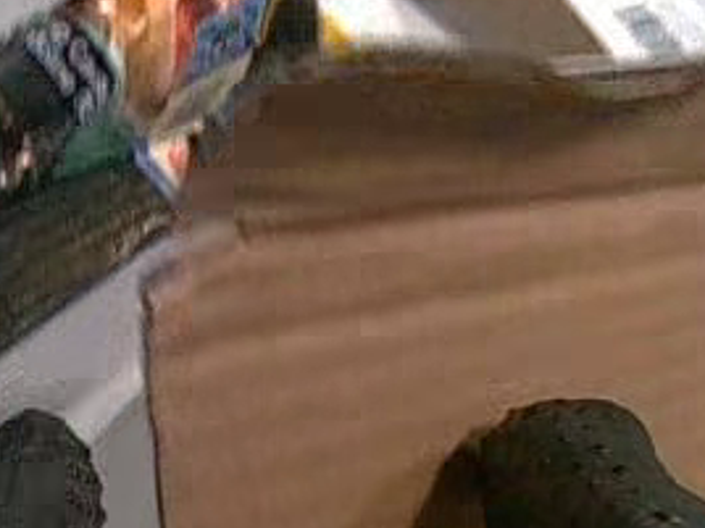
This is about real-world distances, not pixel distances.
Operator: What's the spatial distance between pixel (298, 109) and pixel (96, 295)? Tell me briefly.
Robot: The straight-line distance between pixel (298, 109) and pixel (96, 295) is 9.0 cm.
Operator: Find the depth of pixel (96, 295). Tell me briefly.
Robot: The range from the camera to pixel (96, 295) is 17.1 cm.
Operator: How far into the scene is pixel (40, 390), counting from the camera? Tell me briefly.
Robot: Looking through the camera, pixel (40, 390) is about 15.2 cm away.
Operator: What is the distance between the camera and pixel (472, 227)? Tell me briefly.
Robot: Measured from the camera, pixel (472, 227) is 11.3 cm away.
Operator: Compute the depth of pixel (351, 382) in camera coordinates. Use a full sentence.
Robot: In this image, the depth of pixel (351, 382) is roughly 10.3 cm.
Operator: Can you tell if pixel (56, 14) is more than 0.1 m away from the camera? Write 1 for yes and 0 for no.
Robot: 1
